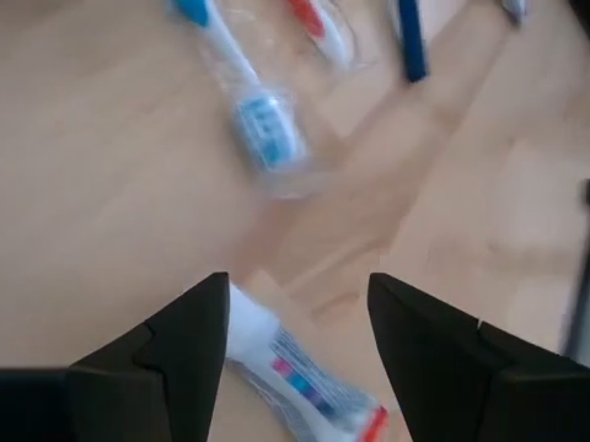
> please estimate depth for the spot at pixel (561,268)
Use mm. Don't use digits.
Two hundred ninety-three millimetres
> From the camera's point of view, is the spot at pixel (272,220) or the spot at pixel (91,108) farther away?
The spot at pixel (272,220)
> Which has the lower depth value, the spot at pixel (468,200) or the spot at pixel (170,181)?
The spot at pixel (170,181)
